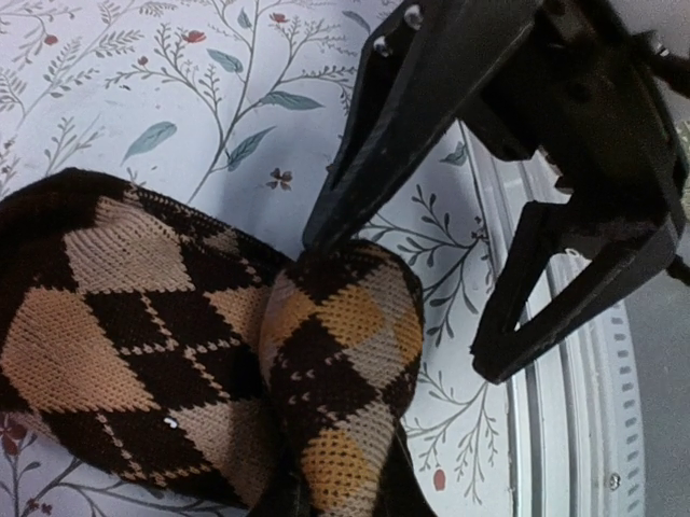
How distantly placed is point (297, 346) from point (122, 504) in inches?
2.95

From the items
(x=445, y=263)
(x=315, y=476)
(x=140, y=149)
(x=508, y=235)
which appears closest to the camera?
(x=315, y=476)

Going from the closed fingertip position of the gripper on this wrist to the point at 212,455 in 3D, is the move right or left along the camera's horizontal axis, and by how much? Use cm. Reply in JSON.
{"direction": "left", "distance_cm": 3.3}

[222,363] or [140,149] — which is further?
[140,149]

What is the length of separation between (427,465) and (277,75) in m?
0.181

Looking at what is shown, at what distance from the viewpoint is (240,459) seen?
0.276 feet

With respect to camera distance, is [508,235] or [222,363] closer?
[222,363]

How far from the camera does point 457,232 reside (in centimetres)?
16.4

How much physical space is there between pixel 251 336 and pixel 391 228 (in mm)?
76

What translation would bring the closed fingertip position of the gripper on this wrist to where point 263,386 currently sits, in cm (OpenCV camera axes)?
(-2.2, -1.6, 0.1)

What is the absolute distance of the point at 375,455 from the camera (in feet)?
0.217

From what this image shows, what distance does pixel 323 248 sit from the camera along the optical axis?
0.082m

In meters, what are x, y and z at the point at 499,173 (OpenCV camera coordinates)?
(0.091, -0.046, 0.196)

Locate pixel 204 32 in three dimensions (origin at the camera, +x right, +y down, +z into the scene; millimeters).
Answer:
(-72, -116, 160)

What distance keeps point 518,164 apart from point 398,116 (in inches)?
6.79

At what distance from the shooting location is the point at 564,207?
124 millimetres

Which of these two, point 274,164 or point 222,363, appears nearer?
point 222,363

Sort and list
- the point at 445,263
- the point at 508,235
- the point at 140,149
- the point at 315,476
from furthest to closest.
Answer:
1. the point at 508,235
2. the point at 445,263
3. the point at 140,149
4. the point at 315,476

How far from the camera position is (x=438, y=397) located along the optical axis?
0.416ft

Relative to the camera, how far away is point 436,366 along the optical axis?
0.132 m

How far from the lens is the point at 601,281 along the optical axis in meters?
0.091

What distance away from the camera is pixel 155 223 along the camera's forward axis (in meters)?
0.093

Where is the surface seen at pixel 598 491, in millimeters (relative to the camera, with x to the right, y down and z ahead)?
(136, 126, 133)

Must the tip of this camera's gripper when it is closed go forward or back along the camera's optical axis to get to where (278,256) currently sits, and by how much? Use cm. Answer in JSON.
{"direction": "forward", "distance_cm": 2.2}

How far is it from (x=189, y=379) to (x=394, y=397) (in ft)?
0.172

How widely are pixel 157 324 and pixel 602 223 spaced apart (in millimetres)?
141

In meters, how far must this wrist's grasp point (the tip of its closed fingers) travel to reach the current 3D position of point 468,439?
0.060
